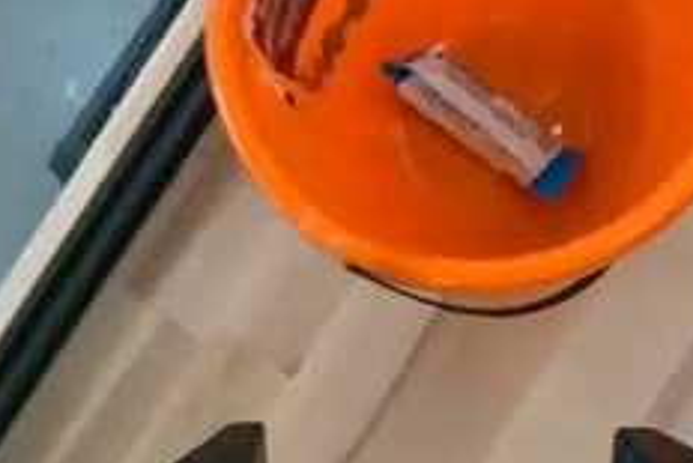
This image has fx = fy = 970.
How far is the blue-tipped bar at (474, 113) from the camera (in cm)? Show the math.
Physical span ≈ 8.6 cm
Edge pixels: (401, 60), (569, 184)
Span in the image = sqrt((569 - 401)^2 + (184 - 60)^2) = 209 px
Distance from the camera = focal length * physical span / span in the image = 970 * 8.6 / 209 = 39.9 cm
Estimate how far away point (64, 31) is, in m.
1.374
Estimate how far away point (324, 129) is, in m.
0.373
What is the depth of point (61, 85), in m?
1.366
